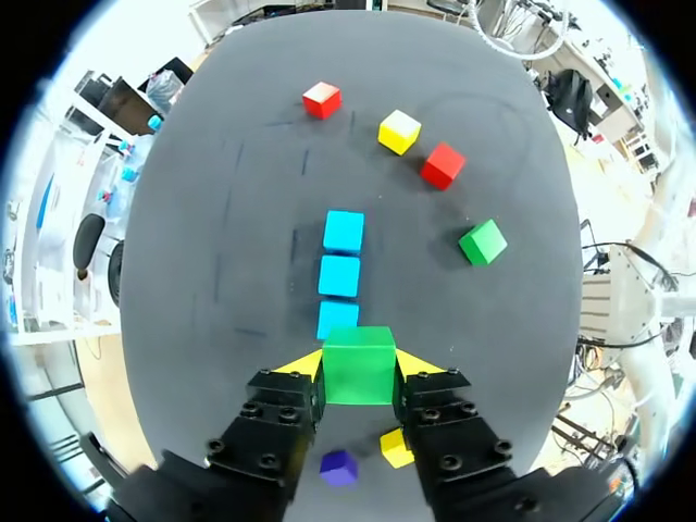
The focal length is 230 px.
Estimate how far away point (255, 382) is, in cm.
7.3
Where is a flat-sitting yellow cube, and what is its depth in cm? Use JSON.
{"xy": [399, 131], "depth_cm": 18.9}
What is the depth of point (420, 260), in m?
0.21
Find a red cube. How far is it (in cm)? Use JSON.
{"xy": [322, 98], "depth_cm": 19.4}
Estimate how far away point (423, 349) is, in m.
0.20
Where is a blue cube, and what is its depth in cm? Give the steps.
Location: (342, 233)
Opposite edges: (341, 252), (346, 210)
Size in pixels = sqrt((346 - 341)**2 + (252 - 210)**2) = 42 px
True size ~ 3.4 cm
Depth = focal length * true size / size in pixels = 230 * 3.4 / 42 = 18.6 cm
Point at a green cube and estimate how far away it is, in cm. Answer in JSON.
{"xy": [484, 244], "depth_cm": 18.0}
